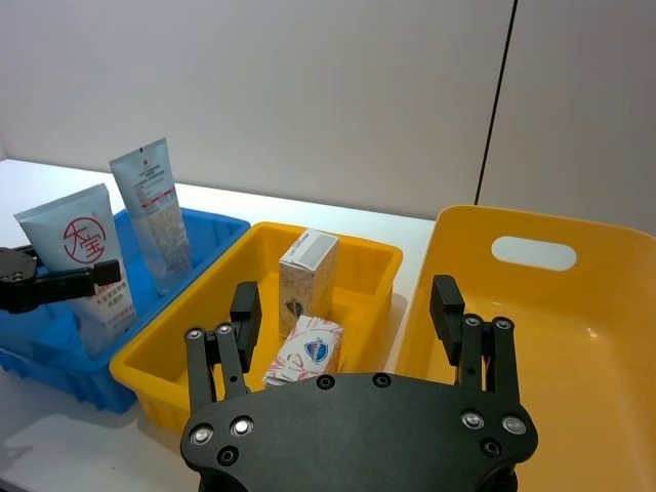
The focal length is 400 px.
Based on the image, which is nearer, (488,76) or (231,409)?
(231,409)

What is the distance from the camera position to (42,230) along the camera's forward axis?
0.28m

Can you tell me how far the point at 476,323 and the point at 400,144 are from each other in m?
0.44

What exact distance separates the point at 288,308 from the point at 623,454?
0.973 feet

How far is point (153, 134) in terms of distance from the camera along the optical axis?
691mm

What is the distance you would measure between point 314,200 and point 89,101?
1.416ft

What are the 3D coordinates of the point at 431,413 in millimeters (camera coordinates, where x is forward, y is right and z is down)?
(110, 28, 46)

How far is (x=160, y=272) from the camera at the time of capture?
16.29 inches

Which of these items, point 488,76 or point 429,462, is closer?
point 429,462

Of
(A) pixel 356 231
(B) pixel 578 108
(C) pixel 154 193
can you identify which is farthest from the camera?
(A) pixel 356 231

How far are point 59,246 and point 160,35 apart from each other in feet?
1.39

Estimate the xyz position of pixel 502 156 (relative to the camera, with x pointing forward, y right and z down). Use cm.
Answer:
(52.5, 22.6, -11.6)

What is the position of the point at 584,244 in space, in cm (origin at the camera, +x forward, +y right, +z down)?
(38.9, 24.8, 0.0)

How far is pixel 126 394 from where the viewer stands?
1.130 feet

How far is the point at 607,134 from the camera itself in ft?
1.54

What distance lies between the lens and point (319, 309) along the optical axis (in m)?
0.40

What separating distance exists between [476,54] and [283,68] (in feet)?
0.82

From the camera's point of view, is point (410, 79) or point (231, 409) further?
point (410, 79)

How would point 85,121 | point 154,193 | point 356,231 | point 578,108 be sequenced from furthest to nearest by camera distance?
1. point 85,121
2. point 356,231
3. point 578,108
4. point 154,193

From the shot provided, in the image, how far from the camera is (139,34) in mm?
590

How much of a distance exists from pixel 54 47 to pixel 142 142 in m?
0.20

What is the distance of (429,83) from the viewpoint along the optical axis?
50.1 cm

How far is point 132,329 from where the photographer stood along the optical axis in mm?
338
